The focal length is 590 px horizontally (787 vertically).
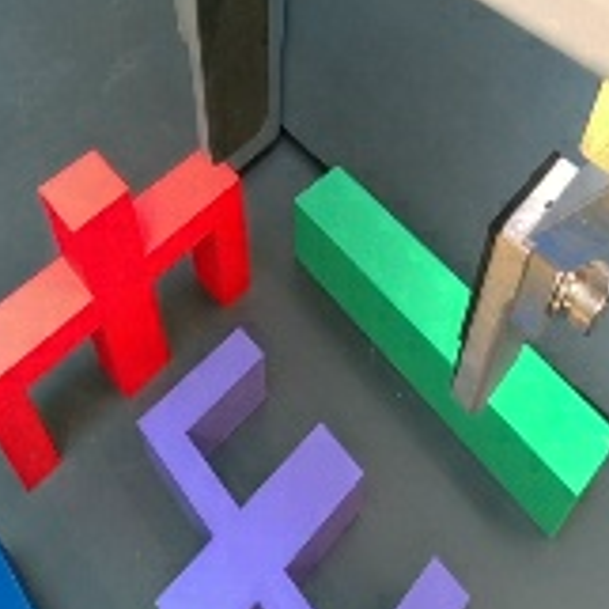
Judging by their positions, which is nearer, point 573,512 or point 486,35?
point 573,512

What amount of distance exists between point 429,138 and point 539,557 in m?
0.201

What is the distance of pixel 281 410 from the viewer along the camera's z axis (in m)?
0.333

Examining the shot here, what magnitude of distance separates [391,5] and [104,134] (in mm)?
197

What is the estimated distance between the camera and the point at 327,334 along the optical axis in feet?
1.175

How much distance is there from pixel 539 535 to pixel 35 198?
0.313 m

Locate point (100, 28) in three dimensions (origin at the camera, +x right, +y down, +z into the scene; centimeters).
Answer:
(-12.5, -12.6, 36.9)

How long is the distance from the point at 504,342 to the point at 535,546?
198 millimetres

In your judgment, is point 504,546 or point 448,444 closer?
point 504,546

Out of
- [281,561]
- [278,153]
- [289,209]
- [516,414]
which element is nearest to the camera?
[281,561]

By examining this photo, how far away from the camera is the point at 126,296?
11.87 inches

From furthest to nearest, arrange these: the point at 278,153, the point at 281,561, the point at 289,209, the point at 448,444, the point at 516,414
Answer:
the point at 278,153
the point at 289,209
the point at 448,444
the point at 516,414
the point at 281,561

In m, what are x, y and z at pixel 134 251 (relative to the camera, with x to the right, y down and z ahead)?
(-0.083, -0.019, 0.291)

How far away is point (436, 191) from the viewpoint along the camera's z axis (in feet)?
1.237

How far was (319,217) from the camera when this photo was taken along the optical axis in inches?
13.98

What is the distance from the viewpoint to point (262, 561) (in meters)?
0.258

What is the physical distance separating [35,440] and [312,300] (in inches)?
6.63

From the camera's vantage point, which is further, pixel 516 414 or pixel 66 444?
pixel 66 444

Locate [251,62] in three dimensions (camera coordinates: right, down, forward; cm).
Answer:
(-1.3, -4.5, 14.9)

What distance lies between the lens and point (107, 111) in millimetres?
373

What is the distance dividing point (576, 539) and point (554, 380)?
0.062m

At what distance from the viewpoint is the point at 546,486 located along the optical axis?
0.920 feet

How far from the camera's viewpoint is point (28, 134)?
34.7 cm
